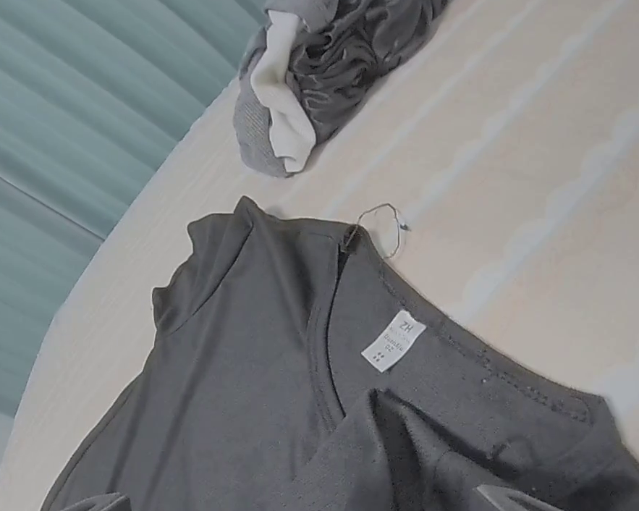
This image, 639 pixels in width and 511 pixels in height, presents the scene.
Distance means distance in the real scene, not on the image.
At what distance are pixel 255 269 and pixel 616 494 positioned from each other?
283mm

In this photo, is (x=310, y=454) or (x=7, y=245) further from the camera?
(x=7, y=245)

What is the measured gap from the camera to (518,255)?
0.168 metres

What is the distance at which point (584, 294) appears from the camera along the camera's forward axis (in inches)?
5.33

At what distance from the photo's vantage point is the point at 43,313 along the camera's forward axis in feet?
5.675

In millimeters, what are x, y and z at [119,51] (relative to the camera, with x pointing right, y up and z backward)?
(-787, 856, -1330)

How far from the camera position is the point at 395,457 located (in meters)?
0.132

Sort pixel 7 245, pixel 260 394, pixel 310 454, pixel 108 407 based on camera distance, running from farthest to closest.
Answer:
pixel 7 245 → pixel 108 407 → pixel 260 394 → pixel 310 454

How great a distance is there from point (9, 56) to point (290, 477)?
1884 millimetres

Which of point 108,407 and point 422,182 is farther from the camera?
point 108,407

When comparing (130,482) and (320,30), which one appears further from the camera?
(320,30)

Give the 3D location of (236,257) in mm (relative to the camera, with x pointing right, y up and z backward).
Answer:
(-77, -1, -346)

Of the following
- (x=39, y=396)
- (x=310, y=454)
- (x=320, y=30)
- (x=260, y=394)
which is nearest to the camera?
(x=310, y=454)

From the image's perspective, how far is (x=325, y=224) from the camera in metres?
0.283

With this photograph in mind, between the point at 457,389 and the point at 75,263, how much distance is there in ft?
6.492

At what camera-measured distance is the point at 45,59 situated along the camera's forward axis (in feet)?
4.099

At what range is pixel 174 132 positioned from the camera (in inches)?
60.66

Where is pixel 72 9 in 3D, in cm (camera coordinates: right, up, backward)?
(-95.2, 102.7, -119.8)

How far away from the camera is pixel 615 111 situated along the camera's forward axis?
0.563 ft

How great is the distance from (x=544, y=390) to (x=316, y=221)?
20.6cm

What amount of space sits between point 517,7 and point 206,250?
0.389m

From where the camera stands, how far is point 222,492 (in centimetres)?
19.8

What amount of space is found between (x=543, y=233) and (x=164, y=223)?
26.09 inches
